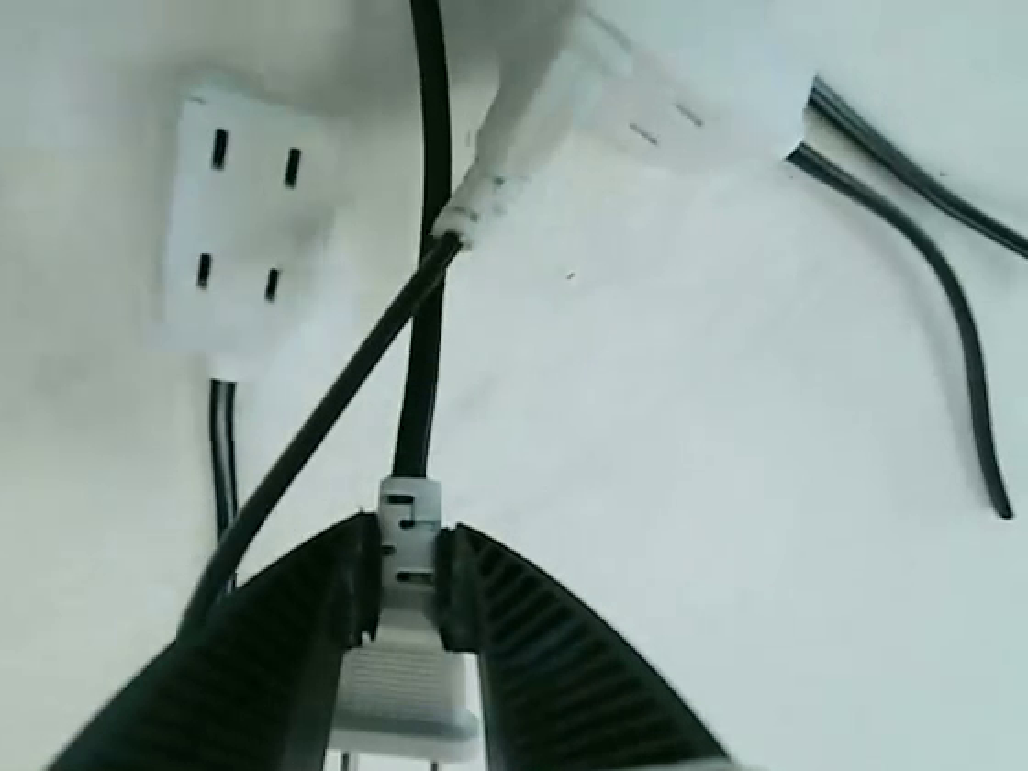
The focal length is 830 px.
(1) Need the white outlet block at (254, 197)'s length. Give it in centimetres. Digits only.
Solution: 5.5
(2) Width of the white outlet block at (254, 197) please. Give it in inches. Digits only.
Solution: 1.1
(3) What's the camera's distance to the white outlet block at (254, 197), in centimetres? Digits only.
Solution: 14.6
